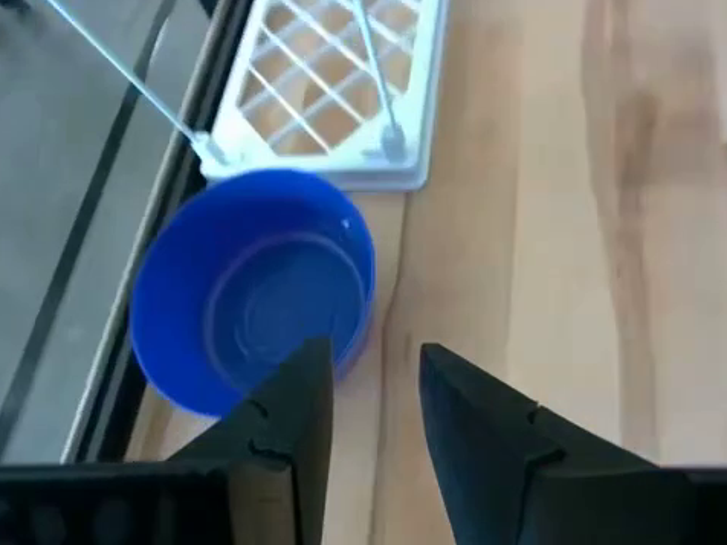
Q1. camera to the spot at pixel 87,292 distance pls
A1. about 141.6cm

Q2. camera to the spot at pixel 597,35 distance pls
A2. about 27.3cm

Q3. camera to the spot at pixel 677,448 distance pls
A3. about 19.2cm

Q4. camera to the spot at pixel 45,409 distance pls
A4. about 129.6cm

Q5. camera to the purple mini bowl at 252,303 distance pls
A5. about 26.3cm

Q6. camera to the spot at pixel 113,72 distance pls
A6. about 179.5cm

